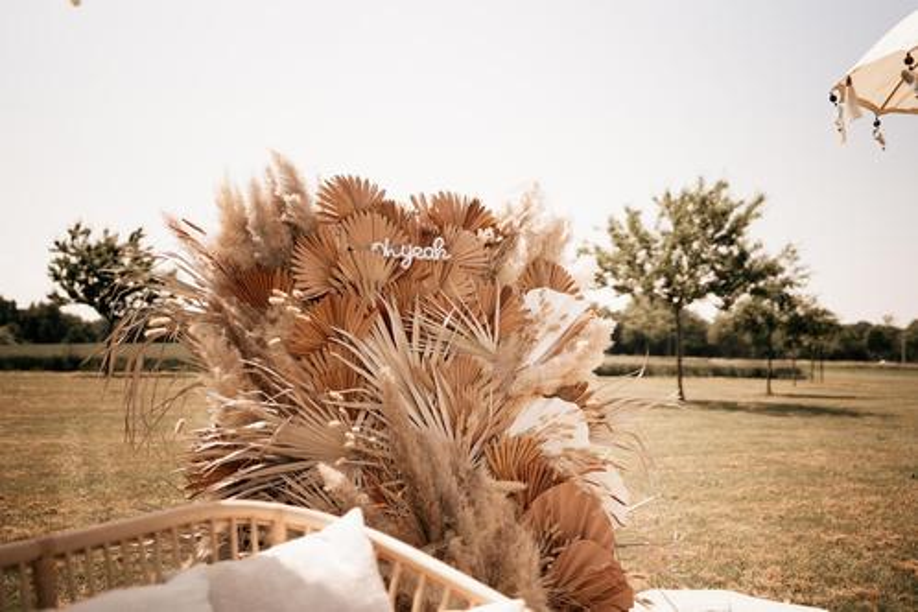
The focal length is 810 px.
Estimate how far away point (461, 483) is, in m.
2.63
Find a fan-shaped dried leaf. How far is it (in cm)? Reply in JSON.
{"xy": [570, 517], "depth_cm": 266.2}
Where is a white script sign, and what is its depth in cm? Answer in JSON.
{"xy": [411, 251], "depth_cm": 295.4}
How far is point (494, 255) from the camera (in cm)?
308.3
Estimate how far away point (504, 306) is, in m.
2.93
